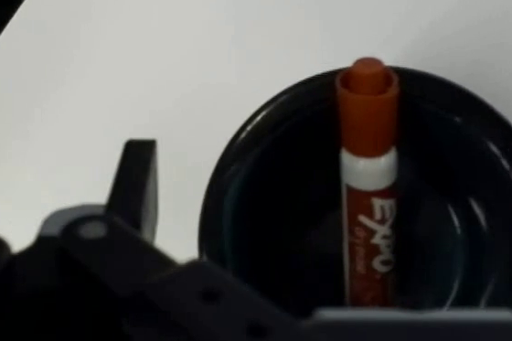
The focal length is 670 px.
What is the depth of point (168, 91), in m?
0.313
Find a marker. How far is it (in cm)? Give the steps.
Position in the image: (367, 82)
Edge pixels: (342, 182), (395, 182)
Apparent span = 395 - 342 = 53 px
True span ~ 1.6 cm
Distance from the camera = focal length * true span / apparent span = 670 * 1.6 / 53 = 20.2 cm
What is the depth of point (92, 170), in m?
0.310
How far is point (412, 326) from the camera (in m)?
0.094
